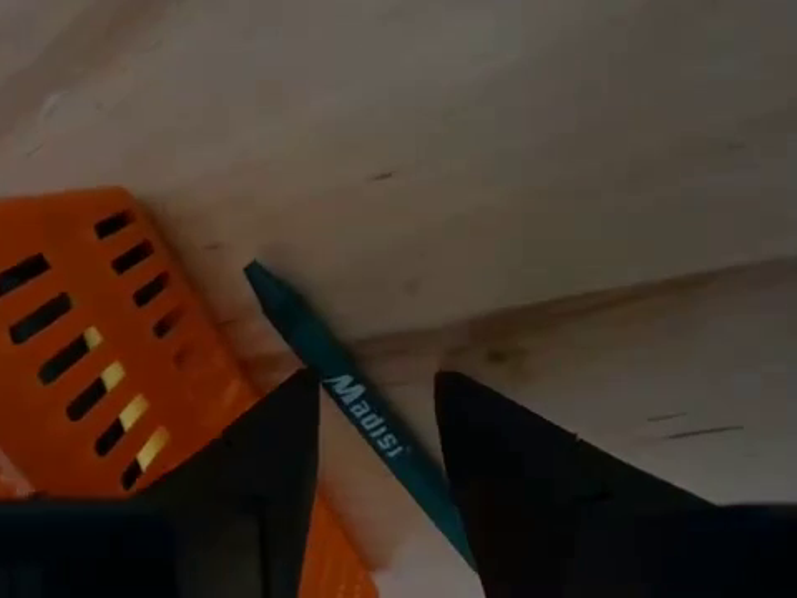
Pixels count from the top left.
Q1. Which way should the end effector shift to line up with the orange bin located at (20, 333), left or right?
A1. left

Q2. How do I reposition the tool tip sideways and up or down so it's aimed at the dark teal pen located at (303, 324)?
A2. left 1.7 cm and up 1.6 cm

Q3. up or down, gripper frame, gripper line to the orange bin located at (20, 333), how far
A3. up 2.6 cm

